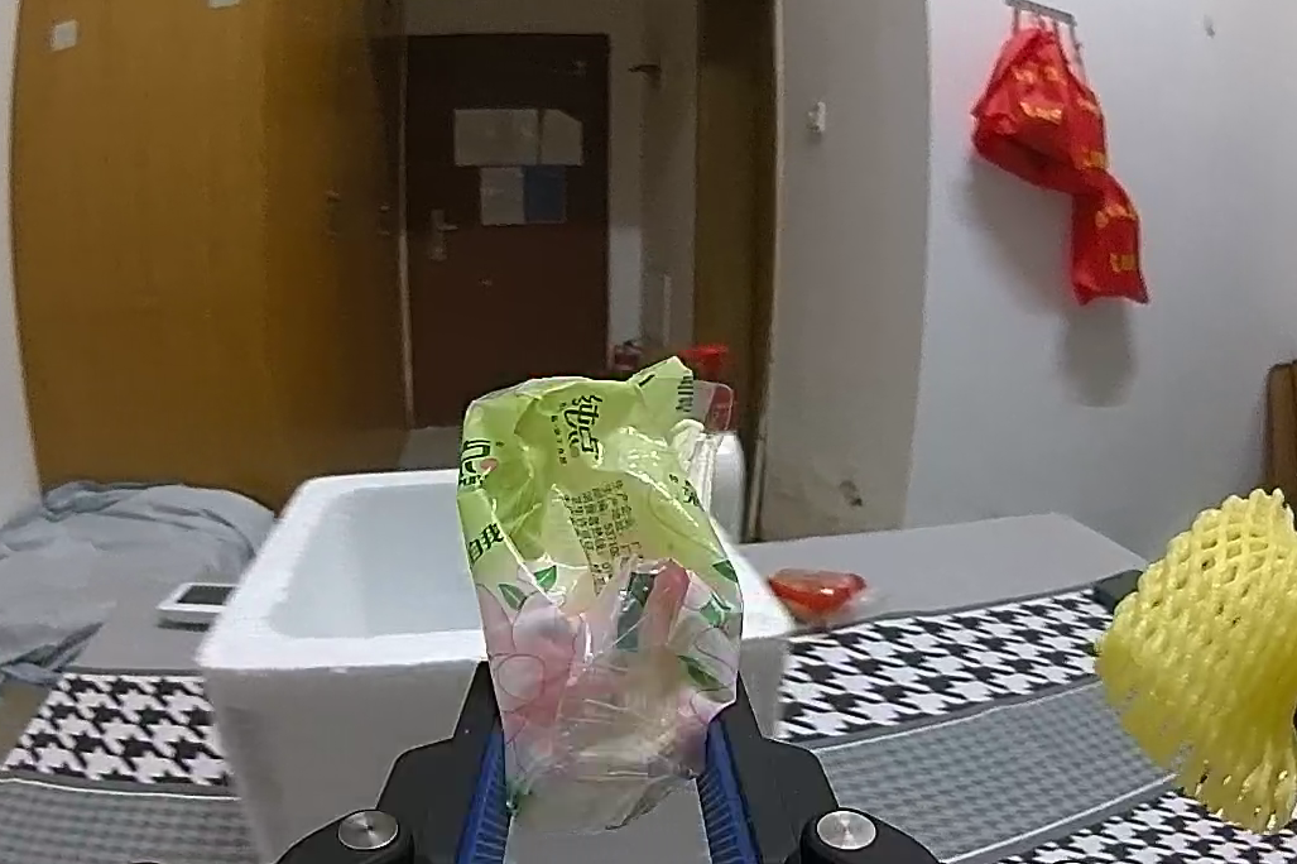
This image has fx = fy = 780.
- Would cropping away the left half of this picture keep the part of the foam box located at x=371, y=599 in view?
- no
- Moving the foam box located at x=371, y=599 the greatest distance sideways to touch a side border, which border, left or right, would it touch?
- right
